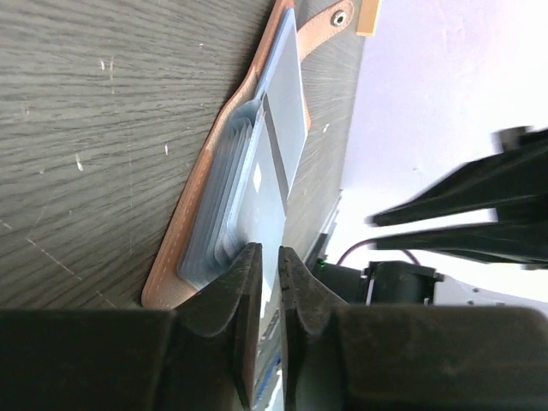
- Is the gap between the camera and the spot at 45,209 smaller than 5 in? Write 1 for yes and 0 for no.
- 1
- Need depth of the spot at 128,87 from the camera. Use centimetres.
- It's roughly 9.1 cm from the lens.
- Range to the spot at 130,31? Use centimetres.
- The camera is 8.8 cm from the spot at 130,31.
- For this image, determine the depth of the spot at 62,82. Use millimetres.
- Its depth is about 73 mm.
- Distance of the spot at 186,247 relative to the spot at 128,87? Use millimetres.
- Around 55 mm, point to point.
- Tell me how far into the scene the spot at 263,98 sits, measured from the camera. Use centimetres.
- Roughly 15.2 cm.
